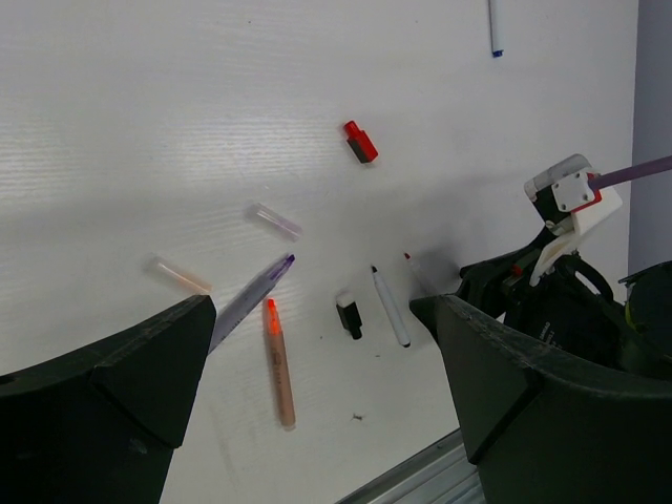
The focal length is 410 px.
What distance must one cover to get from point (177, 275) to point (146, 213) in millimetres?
43

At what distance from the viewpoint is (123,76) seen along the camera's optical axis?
0.769 feet

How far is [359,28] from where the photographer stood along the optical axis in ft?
1.041

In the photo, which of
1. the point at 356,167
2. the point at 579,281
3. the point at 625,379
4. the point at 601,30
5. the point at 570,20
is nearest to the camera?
the point at 625,379

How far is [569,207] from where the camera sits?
246 mm

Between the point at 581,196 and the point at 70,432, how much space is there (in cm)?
26.4

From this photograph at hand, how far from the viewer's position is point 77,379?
2.97 inches

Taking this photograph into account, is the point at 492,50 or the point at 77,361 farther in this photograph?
the point at 492,50

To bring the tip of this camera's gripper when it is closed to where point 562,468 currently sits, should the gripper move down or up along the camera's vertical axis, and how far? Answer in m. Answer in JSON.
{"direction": "down", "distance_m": 0.019}

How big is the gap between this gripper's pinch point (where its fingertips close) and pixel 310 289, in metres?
0.173

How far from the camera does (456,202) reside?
0.401 meters

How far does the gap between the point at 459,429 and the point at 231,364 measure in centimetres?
28.4

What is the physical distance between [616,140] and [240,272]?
564 millimetres

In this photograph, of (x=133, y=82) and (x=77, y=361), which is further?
(x=133, y=82)

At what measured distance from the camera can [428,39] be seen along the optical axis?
35.8cm

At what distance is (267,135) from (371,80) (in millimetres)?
104

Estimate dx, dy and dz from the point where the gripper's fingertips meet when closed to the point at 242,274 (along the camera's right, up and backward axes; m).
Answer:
(-0.063, 0.004, -0.140)

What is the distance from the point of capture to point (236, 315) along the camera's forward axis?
0.289 metres

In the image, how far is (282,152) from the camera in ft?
0.969

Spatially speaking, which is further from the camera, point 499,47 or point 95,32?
point 499,47

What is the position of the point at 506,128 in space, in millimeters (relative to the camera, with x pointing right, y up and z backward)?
(177, 136, -431)

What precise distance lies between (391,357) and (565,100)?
0.374 m

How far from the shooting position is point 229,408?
0.296 m

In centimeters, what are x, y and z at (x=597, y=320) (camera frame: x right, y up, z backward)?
(16.8, -4.1, -26.3)

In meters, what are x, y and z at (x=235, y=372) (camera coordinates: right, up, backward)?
(-0.075, -0.082, -0.296)

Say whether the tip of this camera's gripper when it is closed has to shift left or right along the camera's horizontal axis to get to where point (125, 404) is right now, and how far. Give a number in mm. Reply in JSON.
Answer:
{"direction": "left", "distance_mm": 41}

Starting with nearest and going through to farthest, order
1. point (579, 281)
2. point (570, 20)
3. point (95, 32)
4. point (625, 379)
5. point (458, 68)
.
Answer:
point (625, 379)
point (95, 32)
point (579, 281)
point (458, 68)
point (570, 20)
